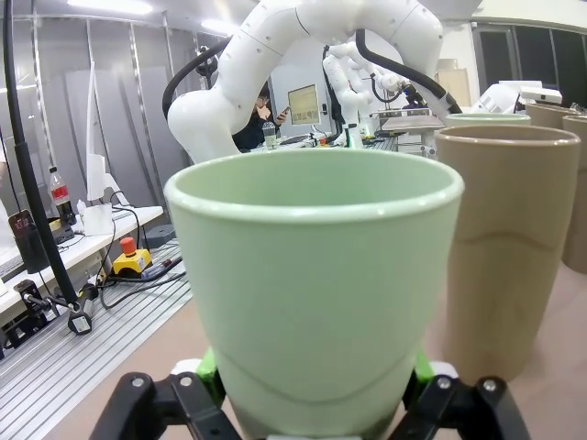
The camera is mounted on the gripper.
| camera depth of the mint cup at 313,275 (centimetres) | 5.8 |
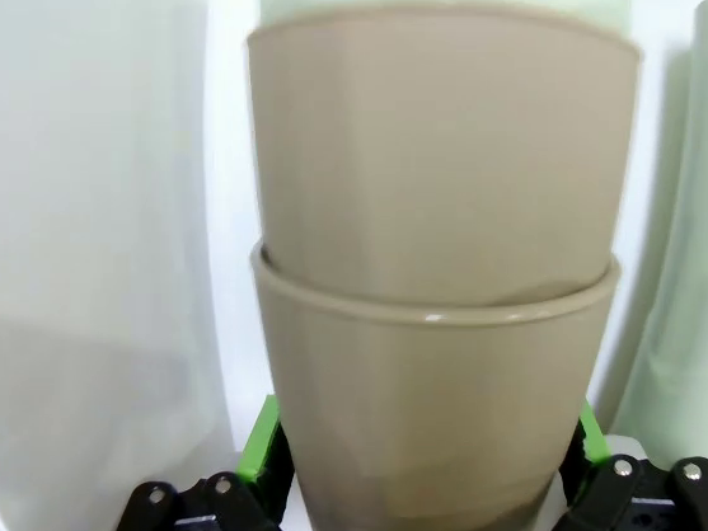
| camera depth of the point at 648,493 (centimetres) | 7.7 |
